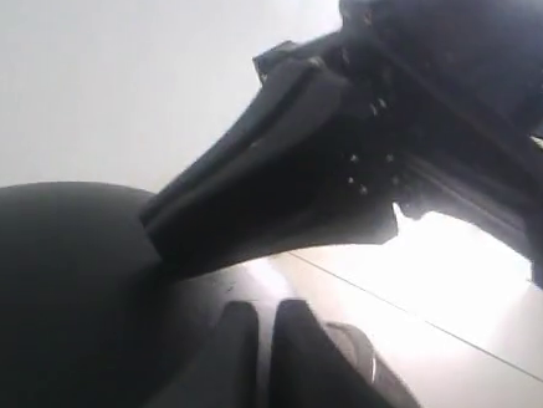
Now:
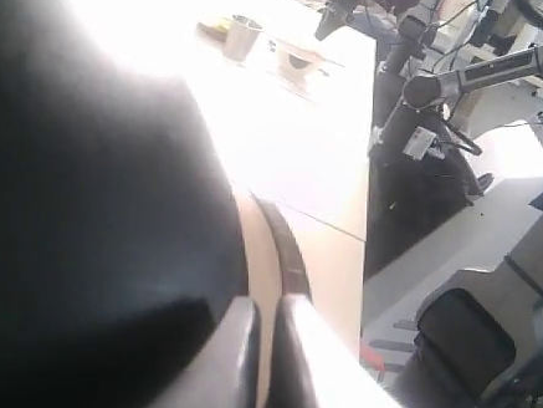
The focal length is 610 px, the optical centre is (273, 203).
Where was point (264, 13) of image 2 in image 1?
hidden
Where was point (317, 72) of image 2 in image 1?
hidden
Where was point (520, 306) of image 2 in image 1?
out of view
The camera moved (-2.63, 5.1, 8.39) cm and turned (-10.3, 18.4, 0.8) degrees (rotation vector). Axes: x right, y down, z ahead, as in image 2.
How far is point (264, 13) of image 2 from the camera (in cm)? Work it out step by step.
Same point in image 1: hidden, so can't triangulate
Estimated depth ≈ 148.8 cm
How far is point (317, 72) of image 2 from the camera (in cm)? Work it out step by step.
Same point in image 1: hidden, so can't triangulate
Estimated depth ≈ 131.0 cm
